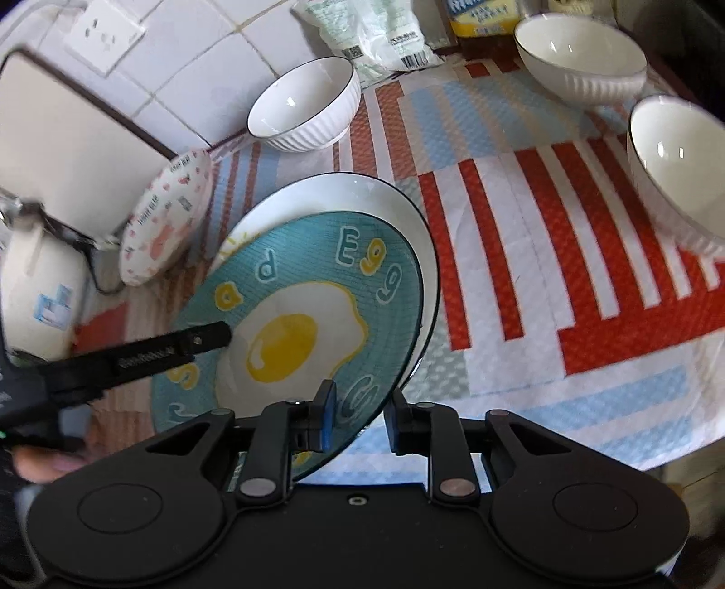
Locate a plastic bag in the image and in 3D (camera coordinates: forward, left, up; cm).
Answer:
[372,32], at (24.7, -1.7, 27.9)

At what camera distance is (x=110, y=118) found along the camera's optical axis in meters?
0.303

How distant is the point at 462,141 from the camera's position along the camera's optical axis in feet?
0.784

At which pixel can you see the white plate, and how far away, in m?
[362,194], 0.207 m

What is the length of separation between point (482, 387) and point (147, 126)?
0.512 m

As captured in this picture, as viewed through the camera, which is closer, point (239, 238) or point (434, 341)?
point (434, 341)

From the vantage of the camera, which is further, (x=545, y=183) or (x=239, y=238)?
(x=239, y=238)

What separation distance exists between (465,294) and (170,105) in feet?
1.426

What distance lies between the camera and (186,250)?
356mm

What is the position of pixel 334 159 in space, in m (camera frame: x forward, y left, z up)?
(0.293, 0.020, 0.144)

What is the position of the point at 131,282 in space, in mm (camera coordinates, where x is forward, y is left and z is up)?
(351, 280, 38)

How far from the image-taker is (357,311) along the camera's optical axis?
0.592ft

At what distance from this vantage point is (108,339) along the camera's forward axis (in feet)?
1.325

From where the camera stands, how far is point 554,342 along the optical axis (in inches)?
6.80

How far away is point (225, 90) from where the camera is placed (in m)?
0.336

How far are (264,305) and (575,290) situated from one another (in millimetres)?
199

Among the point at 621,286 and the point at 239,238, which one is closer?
the point at 621,286

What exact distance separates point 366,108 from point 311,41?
117 millimetres

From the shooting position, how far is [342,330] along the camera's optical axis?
18.1cm

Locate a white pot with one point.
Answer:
(36, 290)
